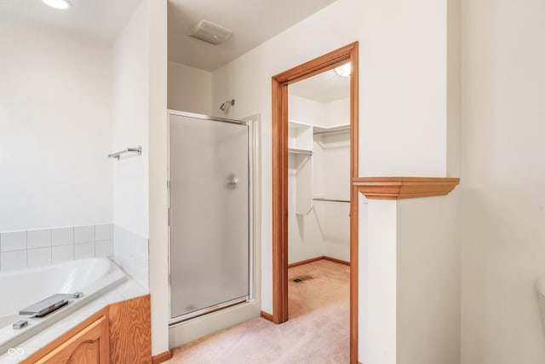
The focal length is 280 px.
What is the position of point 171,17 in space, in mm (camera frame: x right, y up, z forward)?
(-758, 1234, 2123)

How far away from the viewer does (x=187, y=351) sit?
1.99 meters

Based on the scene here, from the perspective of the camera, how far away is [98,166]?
8.68 ft

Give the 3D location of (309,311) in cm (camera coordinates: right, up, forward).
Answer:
(34, -120, 262)

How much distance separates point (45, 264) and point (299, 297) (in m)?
2.33

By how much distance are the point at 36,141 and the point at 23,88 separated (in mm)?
435

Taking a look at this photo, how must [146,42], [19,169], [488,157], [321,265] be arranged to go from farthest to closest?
[321,265] → [19,169] → [146,42] → [488,157]

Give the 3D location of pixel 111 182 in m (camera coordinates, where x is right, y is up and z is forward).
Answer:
(-1.54, -0.01, 2.70)

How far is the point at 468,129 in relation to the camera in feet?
5.34

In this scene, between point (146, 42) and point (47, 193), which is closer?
point (146, 42)

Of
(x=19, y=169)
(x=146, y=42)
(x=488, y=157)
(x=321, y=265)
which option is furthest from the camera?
(x=321, y=265)

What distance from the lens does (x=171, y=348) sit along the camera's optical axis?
2.02 m

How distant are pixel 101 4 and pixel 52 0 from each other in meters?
0.32

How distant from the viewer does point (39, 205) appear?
2.39 meters

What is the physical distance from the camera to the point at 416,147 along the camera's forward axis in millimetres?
1562

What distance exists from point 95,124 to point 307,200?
2.68 meters

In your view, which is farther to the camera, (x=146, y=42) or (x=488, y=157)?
(x=146, y=42)

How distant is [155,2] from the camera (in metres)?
1.88

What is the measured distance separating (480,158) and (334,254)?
301 centimetres

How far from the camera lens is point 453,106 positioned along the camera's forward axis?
1539mm

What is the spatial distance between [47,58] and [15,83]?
1.05 ft

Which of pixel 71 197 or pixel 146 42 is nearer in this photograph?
pixel 146 42

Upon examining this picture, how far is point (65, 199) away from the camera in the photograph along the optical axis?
8.18 feet
